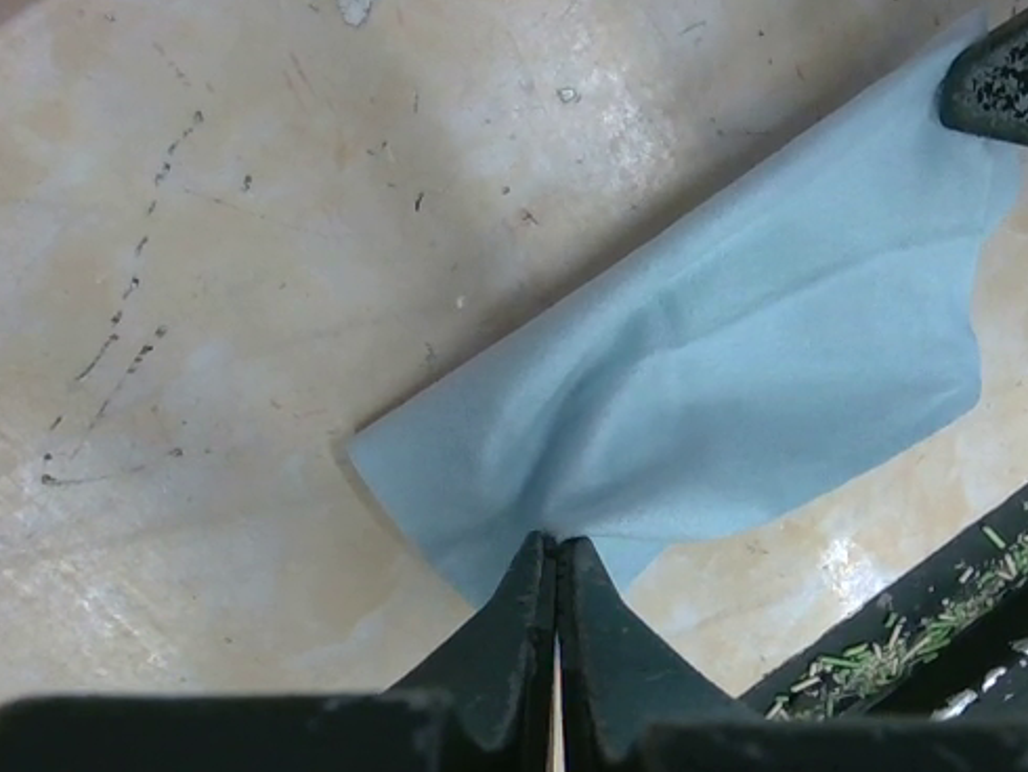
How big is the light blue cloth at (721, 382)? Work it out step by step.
Actual size ~ 14.5 cm
Edges: (442, 572), (1016, 182)
Size in the image = sqrt((1016 - 442)**2 + (572 - 182)**2) = 694 px
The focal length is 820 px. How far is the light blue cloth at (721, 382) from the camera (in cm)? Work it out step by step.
Depth = focal length * actual size / size in the image = 820 * 14.5 / 694 = 17.1 cm
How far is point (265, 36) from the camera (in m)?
0.132
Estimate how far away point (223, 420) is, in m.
0.146
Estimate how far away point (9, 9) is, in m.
0.122
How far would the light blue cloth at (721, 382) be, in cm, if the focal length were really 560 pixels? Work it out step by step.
Depth = focal length * actual size / size in the image = 560 * 14.5 / 694 = 11.7 cm
